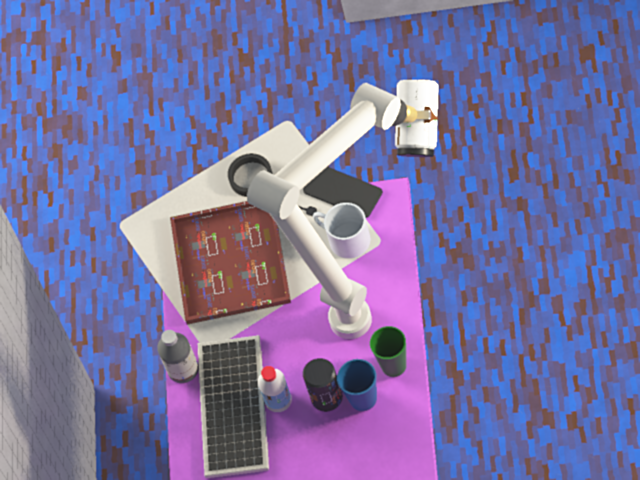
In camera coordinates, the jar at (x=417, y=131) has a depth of 5.0 m.
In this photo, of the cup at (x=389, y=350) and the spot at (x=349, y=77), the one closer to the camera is the cup at (x=389, y=350).
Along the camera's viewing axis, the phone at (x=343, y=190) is 5.3 m out.
